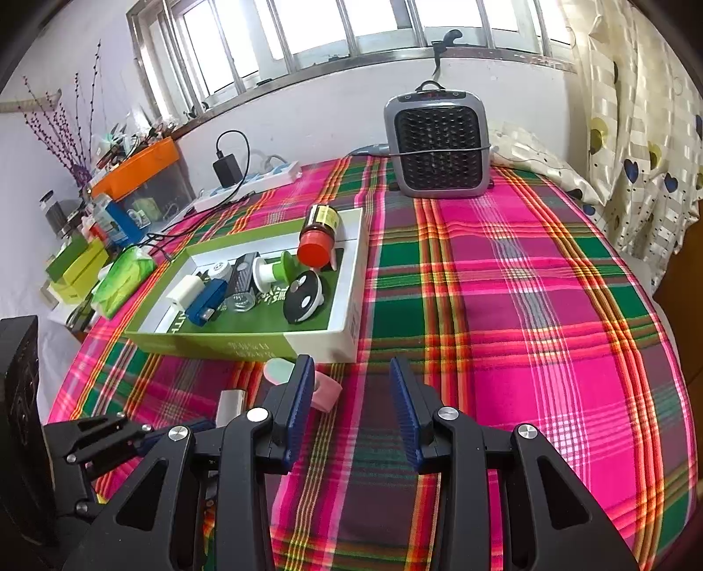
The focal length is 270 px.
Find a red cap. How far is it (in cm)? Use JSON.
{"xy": [316, 246], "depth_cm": 20.7}
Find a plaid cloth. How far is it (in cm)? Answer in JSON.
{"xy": [509, 302], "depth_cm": 17.3}
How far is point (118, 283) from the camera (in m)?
0.324
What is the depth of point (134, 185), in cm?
45.5
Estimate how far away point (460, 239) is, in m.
0.235
